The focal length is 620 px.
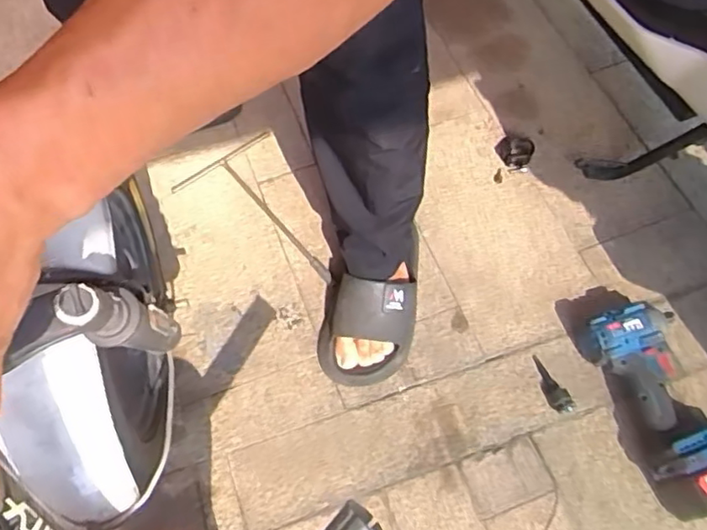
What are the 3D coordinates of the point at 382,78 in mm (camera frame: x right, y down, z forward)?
(26, -168, 551)

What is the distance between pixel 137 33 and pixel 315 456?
664 mm

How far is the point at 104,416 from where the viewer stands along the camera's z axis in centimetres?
47.7

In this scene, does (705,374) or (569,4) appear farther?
(569,4)

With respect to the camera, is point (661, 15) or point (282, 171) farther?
point (282, 171)

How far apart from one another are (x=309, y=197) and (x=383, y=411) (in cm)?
34.3

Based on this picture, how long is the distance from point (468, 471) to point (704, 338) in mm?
413

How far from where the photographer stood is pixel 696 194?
0.981 meters

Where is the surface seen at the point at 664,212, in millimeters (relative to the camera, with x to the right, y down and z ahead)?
(496, -85, 993)

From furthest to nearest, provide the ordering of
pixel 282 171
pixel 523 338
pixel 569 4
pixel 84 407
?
pixel 569 4, pixel 282 171, pixel 523 338, pixel 84 407

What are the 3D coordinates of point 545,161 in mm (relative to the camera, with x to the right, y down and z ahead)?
(316, -171, 1021)

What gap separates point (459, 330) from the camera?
0.869 metres

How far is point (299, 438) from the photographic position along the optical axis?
793 millimetres

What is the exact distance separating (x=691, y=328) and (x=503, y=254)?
0.968 feet

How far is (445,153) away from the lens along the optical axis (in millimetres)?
991

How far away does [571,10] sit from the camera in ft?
3.615

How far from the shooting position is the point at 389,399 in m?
0.821

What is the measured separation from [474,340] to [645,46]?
452mm

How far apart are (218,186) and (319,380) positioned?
343 millimetres

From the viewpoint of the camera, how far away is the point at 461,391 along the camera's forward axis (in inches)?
32.77

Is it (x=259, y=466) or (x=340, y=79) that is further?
(x=259, y=466)

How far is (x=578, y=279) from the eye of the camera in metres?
0.913

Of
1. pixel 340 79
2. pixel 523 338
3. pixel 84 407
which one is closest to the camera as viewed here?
pixel 84 407
